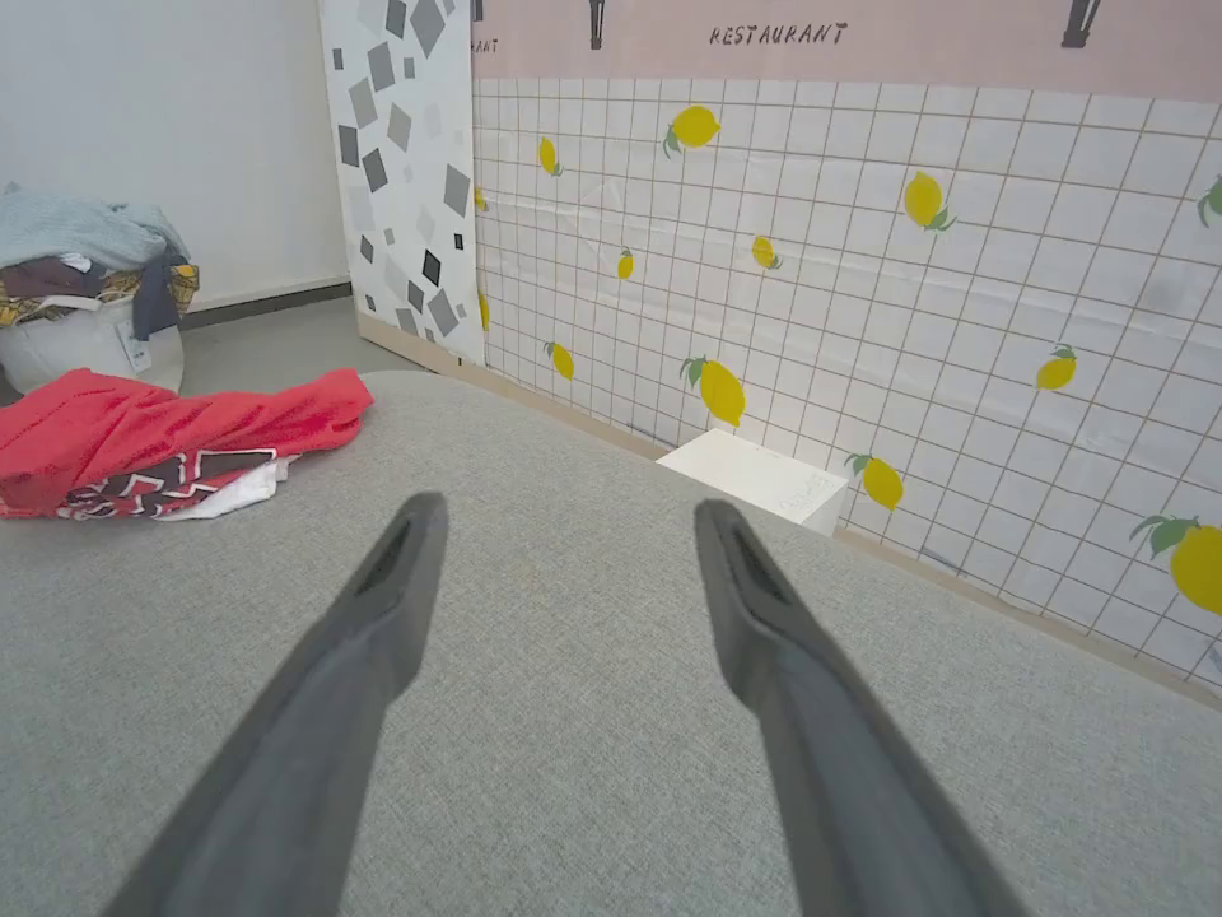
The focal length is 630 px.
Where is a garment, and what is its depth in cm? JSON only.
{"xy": [141, 440], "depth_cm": 35.2}
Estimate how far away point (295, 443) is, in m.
0.424
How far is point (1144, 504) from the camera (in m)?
0.648
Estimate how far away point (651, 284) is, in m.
1.006
